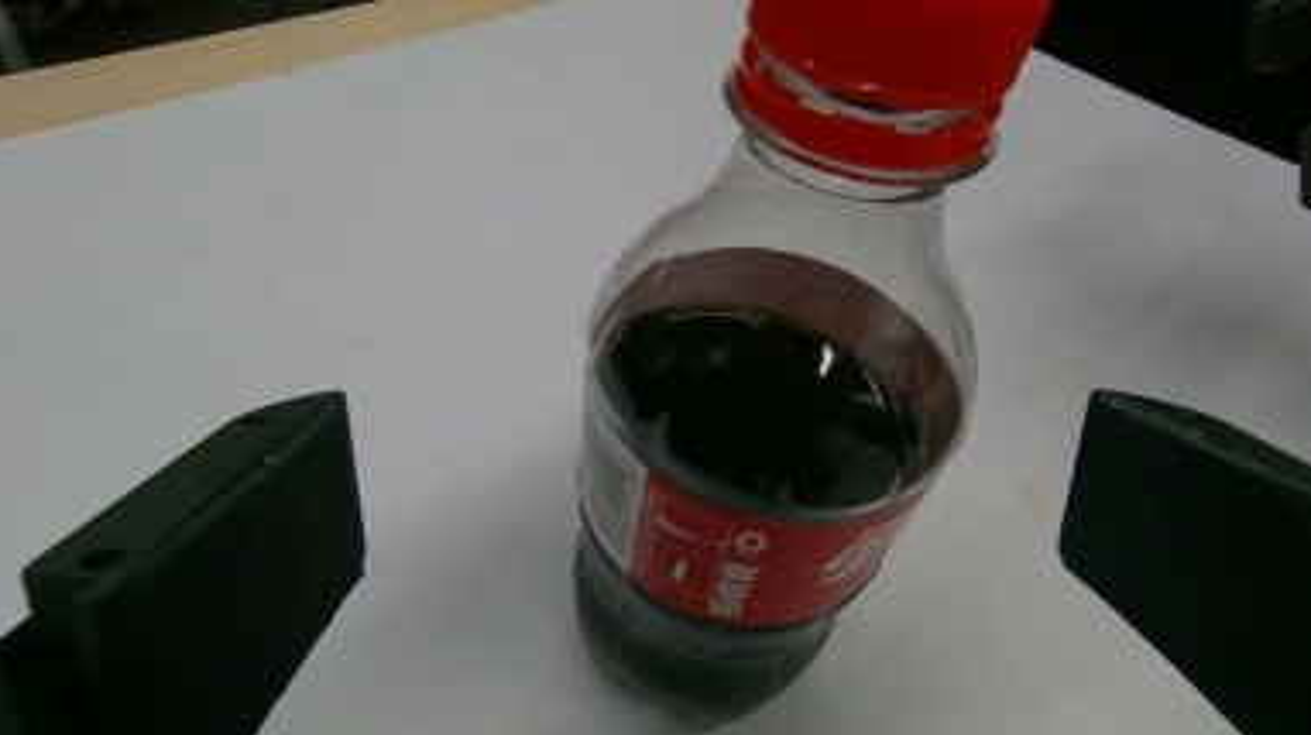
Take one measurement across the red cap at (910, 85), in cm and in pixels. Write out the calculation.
True size ≈ 3.3 cm
Edges: (736, 85), (1010, 85)
Size in the image = 1010 - 736 = 274 px
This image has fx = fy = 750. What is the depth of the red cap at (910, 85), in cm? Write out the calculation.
Distance from the camera = focal length · true size / size in the image = 750 · 3.3 / 274 = 9.0 cm
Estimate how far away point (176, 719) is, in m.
0.062
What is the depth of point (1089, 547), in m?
0.089
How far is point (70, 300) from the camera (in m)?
0.247
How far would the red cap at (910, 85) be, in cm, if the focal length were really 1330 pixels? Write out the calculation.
Distance from the camera = focal length · true size / size in the image = 1330 · 3.3 / 274 = 16.0 cm
